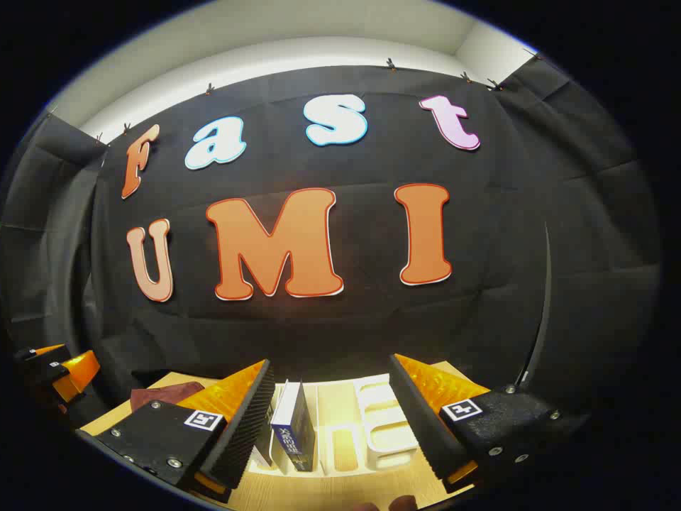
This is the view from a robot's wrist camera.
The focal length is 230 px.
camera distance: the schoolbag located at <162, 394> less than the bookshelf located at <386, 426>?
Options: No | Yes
No
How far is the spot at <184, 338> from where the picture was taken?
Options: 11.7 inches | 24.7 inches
24.7 inches
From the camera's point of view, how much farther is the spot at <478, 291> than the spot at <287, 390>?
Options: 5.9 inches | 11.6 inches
11.6 inches
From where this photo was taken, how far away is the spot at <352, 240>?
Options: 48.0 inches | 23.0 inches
23.0 inches
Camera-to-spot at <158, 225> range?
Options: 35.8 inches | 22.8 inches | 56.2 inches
22.8 inches
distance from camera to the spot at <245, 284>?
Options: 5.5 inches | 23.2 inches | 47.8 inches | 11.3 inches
23.2 inches
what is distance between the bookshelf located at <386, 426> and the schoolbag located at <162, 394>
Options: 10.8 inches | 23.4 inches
23.4 inches
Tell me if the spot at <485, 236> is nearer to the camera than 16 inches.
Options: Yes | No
No
